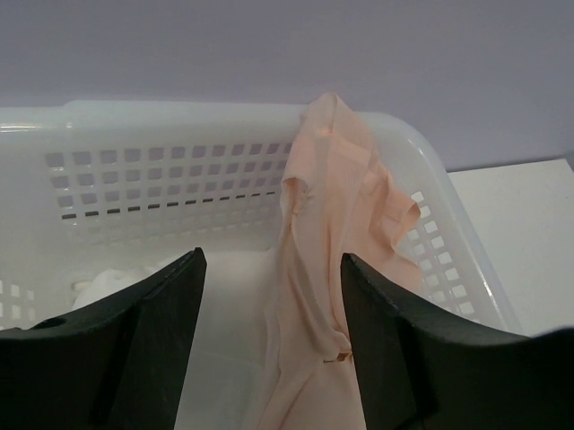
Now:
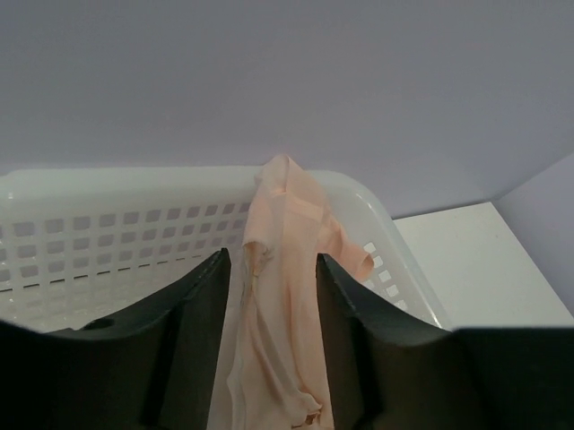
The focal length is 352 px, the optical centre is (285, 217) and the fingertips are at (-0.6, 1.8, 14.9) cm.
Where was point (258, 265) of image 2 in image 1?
[298, 202]
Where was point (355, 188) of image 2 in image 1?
[407, 133]
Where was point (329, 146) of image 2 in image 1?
[383, 86]
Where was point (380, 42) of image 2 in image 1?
out of view
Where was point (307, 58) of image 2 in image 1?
out of view
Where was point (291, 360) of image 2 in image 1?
[326, 298]
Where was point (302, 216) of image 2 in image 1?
[348, 159]
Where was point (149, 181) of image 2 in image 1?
[195, 117]
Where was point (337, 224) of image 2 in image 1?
[385, 170]
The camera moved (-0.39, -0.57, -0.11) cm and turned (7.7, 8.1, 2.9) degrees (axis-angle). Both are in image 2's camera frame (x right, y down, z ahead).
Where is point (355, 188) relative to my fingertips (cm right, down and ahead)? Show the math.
Same point in image 1: (407, 133)
Lens distortion: small
Without the rotation = (407, 133) rotated by (-7.7, -8.1, -2.9) degrees = (348, 179)
Disparity in y = 179 − 188 = -9 px, too small to triangulate
Depth by eye ≈ 23.4 cm
Right of the camera = (x − centre x) × depth / focal length = (355 − 285) × 23.4 / 352 = 4.7 cm
Down from the camera = (y − centre y) × depth / focal length = (188 − 217) × 23.4 / 352 = -1.9 cm
From the fingertips = (right, down, depth) − fingertips = (4.7, -1.9, 23.4) − (-0.6, 1.8, 14.9) = (5.3, -3.7, 8.5) cm
Between the fingers? no
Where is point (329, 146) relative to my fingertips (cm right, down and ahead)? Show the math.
Same point in image 1: (383, 86)
Lens distortion: small
Without the rotation = (383, 86) rotated by (-7.7, -8.1, -2.9) degrees = (323, 137)
Disparity in y = 137 − 146 = -9 px, too small to triangulate
Depth by eye ≈ 21.3 cm
Right of the camera = (x − centre x) × depth / focal length = (329 − 285) × 21.3 / 352 = 2.7 cm
Down from the camera = (y − centre y) × depth / focal length = (146 − 217) × 21.3 / 352 = -4.3 cm
From the fingertips = (right, down, depth) − fingertips = (2.7, -4.3, 21.3) − (-0.6, 1.8, 14.9) = (3.3, -6.1, 6.4) cm
Between the fingers? no
